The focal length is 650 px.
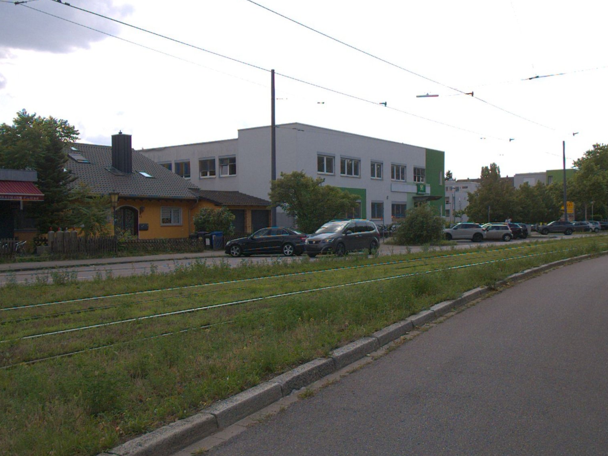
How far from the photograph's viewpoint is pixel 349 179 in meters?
59.7

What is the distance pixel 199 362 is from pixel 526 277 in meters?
12.1

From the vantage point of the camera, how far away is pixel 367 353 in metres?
7.11

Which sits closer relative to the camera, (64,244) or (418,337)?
(418,337)

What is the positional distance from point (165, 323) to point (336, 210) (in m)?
29.4

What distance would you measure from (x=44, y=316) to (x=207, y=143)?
4924 centimetres

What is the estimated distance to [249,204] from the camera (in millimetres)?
47373

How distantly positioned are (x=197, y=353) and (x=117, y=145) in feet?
138

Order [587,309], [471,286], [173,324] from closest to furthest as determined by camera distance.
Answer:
[173,324] < [587,309] < [471,286]

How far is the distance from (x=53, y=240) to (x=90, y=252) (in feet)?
7.07

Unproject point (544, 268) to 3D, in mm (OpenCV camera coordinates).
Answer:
(6805, 1093, 18363)

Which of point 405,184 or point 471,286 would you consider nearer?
point 471,286

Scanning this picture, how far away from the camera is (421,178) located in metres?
72.0

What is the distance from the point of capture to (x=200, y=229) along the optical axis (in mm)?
40898

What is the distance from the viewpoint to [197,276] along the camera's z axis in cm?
1734

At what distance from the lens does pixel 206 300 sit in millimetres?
12718

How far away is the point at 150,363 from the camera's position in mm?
6175

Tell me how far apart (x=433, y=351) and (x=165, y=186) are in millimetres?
41038

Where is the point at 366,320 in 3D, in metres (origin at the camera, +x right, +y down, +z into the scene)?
(0.82, 1.16, 8.54)

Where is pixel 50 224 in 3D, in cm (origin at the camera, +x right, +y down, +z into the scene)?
(-1289, -15, 3302)

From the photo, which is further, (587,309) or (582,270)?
(582,270)

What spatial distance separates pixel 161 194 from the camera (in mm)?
44332

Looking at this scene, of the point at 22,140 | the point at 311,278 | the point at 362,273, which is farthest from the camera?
the point at 22,140
